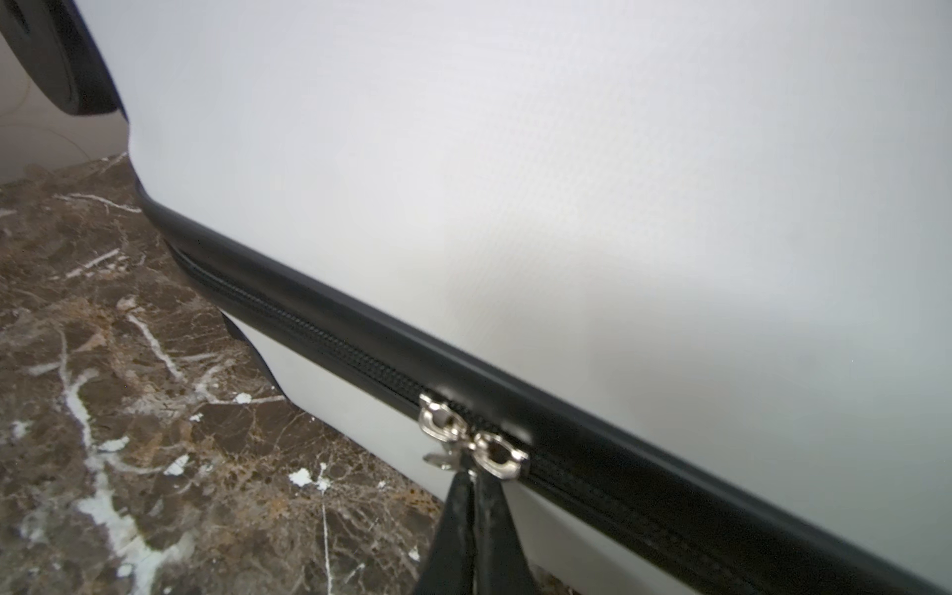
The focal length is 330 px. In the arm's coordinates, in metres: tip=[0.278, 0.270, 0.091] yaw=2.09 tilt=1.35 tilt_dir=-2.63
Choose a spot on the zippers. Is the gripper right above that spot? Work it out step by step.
Zippers: at (329, 340)
Spot straight below the gripper: (476, 485)
Error right in the picture ≈ -0.042 m
Error up in the picture ≈ 0.022 m
Picture right, in the arm's axes = (cos(yaw), sin(yaw)) = (cos(2.09), sin(2.09)) = (-0.496, 0.868)
Picture up, in the arm's axes = (-sin(yaw), cos(yaw)) = (-0.868, -0.496)
Move = error right * picture right + error up * picture up = -0.042 * (-0.496, 0.868) + 0.022 * (-0.868, -0.496) = (0.002, -0.047) m
Goal = tip + move = (0.278, 0.270) + (0.002, -0.047) = (0.280, 0.223) m
Length of the move = sqrt(0.002^2 + (-0.047)^2) = 0.047 m
Lined up (within 0.02 m)? 0.047 >= 0.02, so no
